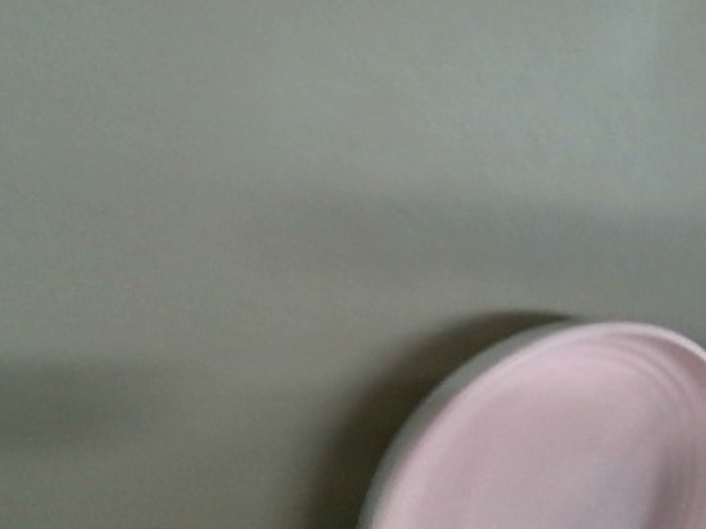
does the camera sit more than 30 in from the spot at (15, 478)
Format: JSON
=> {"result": false}
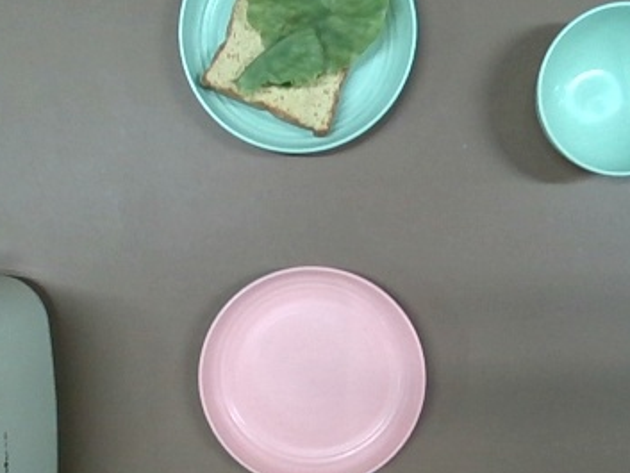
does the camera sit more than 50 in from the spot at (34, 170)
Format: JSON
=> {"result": false}
